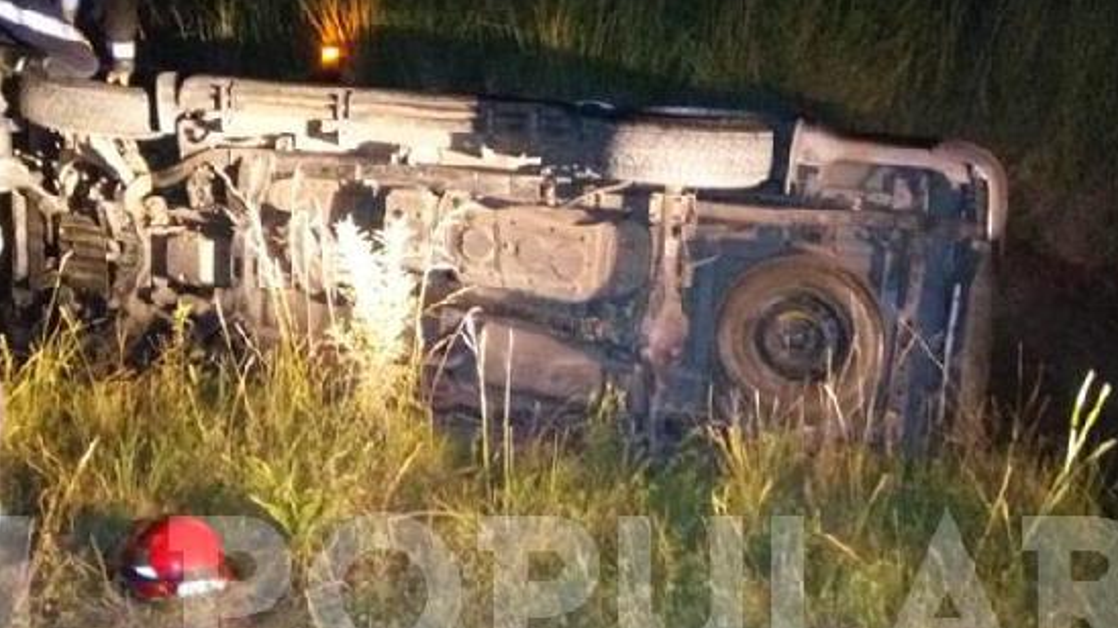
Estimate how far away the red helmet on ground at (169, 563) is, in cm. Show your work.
Edge pixels: (119, 570), (231, 570)
True size ≈ 28.8 cm
Apparent size = 231 - 119 = 112 px
Focal length ≈ 1460 px
Distance from the camera = focal length × true size / apparent size = 1460 × 28.8 / 112 = 375.4 cm
